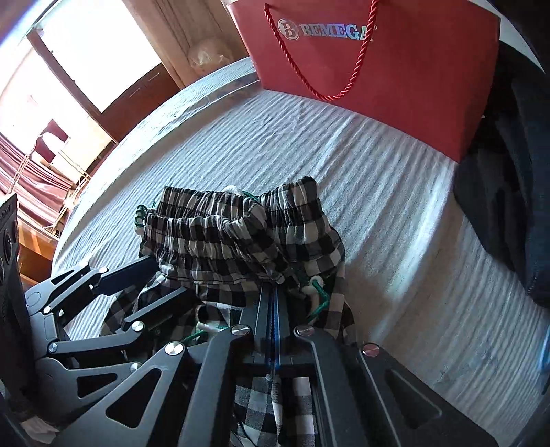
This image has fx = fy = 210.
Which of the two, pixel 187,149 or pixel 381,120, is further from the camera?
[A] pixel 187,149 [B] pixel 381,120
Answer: [A] pixel 187,149
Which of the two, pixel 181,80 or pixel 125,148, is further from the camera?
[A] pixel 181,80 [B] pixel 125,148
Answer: [A] pixel 181,80
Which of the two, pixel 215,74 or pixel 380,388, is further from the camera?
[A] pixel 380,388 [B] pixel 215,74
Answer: [B] pixel 215,74
